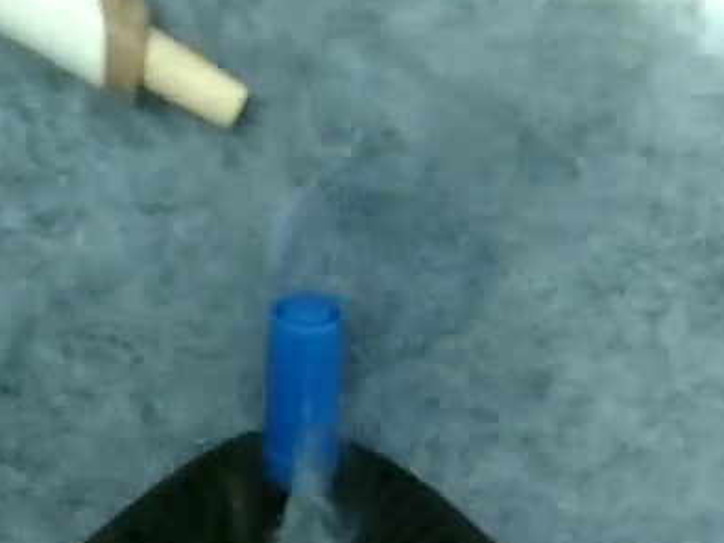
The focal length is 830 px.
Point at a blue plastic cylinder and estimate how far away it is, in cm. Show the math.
Pixel: (305, 362)
Edges: (300, 459), (308, 293)
Apparent span = sqrt((308 - 300)**2 + (459 - 293)**2) = 166 px
Physical span ~ 2.2 cm
Depth = focal length * physical span / apparent span = 830 * 2.2 / 166 = 11.0 cm
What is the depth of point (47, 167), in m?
0.104
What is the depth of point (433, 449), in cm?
12.8
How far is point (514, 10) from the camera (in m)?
0.089
